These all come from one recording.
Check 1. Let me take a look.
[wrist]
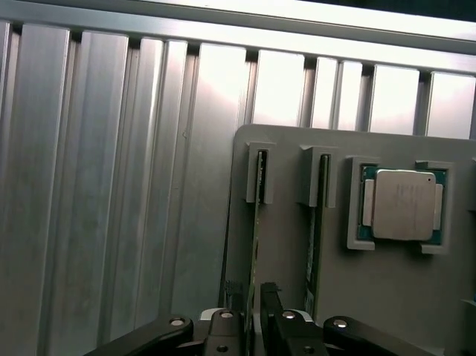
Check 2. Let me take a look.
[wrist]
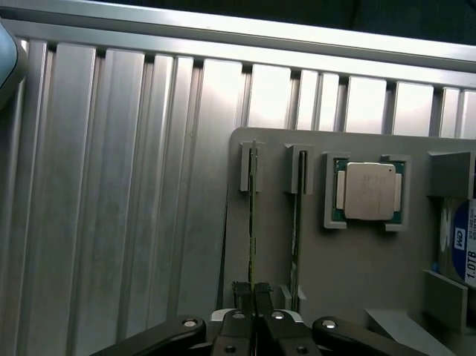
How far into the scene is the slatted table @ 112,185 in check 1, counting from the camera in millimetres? 196
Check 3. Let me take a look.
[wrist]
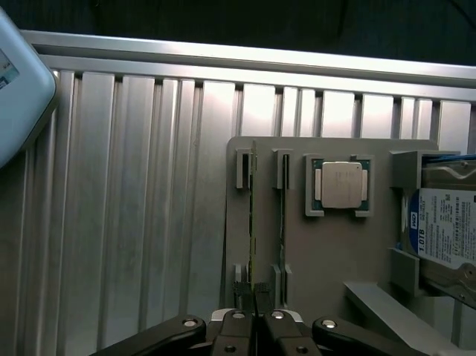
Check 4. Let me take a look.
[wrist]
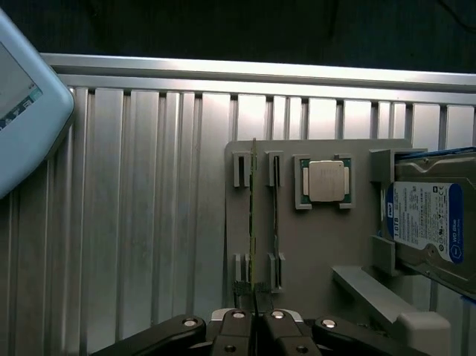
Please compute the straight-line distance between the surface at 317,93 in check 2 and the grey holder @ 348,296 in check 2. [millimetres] 167
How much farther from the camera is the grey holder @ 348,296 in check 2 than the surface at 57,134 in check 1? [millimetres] 38
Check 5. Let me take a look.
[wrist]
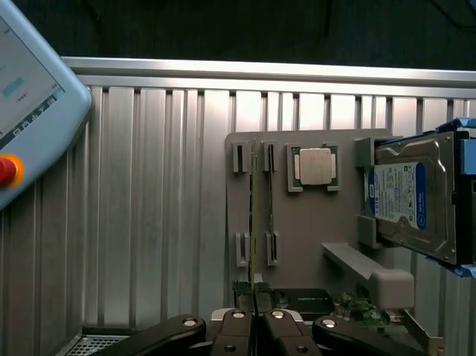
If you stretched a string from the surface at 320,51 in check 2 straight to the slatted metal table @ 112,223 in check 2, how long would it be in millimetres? 222
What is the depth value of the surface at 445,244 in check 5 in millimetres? 226
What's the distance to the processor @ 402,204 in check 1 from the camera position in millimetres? 178
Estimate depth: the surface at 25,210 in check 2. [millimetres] 235
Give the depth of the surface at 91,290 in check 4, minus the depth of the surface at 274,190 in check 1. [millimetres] 135
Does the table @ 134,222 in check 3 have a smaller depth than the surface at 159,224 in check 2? no
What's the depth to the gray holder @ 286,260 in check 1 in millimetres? 190
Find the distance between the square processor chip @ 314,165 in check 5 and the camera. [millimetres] 349
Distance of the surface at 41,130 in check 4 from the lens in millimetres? 283
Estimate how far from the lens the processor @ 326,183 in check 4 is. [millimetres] 309
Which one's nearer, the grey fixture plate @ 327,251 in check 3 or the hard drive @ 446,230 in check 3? hard drive
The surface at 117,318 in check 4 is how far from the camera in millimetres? 327
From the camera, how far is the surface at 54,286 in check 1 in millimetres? 195
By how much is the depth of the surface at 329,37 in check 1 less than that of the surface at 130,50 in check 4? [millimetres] 953
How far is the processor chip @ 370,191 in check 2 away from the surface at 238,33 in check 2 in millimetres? 164
